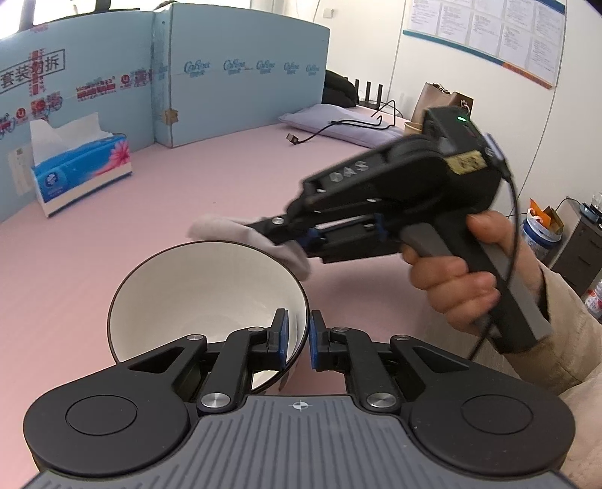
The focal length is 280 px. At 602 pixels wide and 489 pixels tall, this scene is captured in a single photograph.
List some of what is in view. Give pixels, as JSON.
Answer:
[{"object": "beige sleeve", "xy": [572, 339]}]

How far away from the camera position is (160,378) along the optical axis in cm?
6.4

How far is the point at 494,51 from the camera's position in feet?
3.908

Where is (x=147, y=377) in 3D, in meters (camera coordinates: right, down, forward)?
(-0.042, 0.034, 0.064)

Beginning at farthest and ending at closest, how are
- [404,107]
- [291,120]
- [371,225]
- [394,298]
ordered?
[404,107]
[291,120]
[394,298]
[371,225]

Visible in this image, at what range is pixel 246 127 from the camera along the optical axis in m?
0.573

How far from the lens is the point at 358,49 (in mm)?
1735

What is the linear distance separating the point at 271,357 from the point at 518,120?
220.1 centimetres

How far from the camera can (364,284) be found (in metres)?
0.246

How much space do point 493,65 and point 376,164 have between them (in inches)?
82.82

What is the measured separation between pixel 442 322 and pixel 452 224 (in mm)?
99

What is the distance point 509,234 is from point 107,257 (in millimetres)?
334

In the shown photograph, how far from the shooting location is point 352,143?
574 mm

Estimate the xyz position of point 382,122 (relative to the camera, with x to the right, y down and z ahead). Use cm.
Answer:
(20.8, -32.8, 64.0)

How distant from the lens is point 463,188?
0.152 m

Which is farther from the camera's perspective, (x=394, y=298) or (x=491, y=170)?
(x=394, y=298)

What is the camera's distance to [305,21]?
1.702 ft

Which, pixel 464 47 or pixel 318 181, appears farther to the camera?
pixel 464 47
